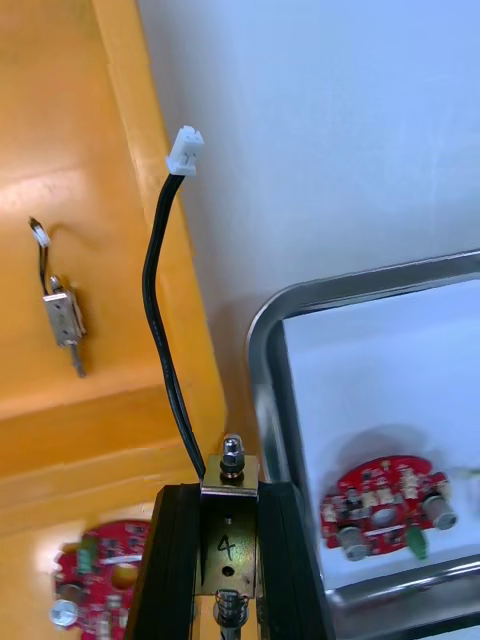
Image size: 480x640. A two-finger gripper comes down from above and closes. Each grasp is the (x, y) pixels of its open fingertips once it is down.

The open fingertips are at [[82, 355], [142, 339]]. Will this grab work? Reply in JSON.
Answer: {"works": false, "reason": "misses"}

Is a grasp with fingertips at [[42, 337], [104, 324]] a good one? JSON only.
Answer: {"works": true}

